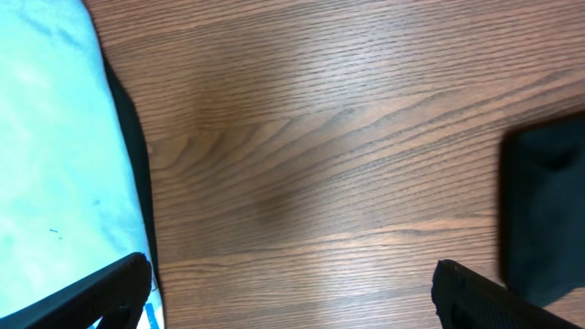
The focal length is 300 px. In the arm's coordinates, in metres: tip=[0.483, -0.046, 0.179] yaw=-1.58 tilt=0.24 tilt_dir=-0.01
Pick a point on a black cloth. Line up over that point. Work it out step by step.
Black cloth: pixel (543, 150)
Spot straight below the gripper: (292, 158)
Gap right in the picture: about 0.229 m
Gap up in the picture: about 0.011 m
Picture right, in the arm's axes = (cos(yaw), sin(yaw)) = (cos(-1.58), sin(-1.58)) = (-0.009, -1.000)
Picture up, in the arm's axes = (-sin(yaw), cos(yaw)) = (1.000, -0.009)
Move = gap right * picture right + gap up * picture up = 0.229 * (-0.009, -1.000) + 0.011 * (1.000, -0.009) = (0.009, -0.229) m
New position = tip + move = (0.483, -0.046) + (0.009, -0.229) = (0.492, -0.275) m
Distance to move = sqrt(0.009^2 + (-0.229)^2) = 0.229 m
Lined up before moving (within 0.02 m)? 0.229 >= 0.02, so no
